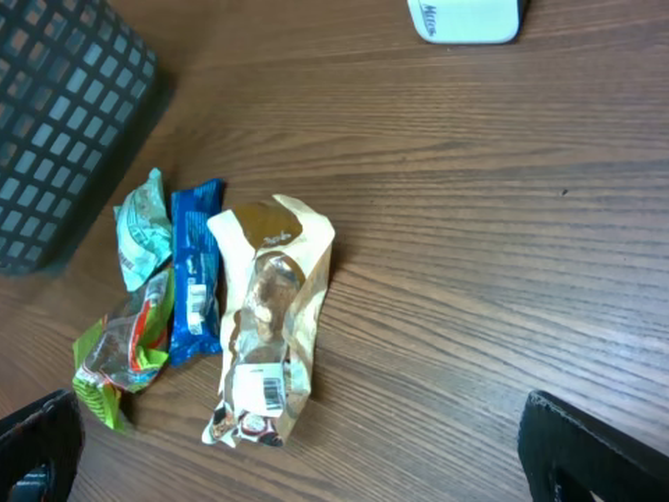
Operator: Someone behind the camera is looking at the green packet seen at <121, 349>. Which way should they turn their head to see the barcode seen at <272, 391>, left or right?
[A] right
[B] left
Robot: A
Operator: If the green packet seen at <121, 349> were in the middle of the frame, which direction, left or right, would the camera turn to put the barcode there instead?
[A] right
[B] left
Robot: A
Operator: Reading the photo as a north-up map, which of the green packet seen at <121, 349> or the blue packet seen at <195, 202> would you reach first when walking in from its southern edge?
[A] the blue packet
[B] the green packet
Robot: B
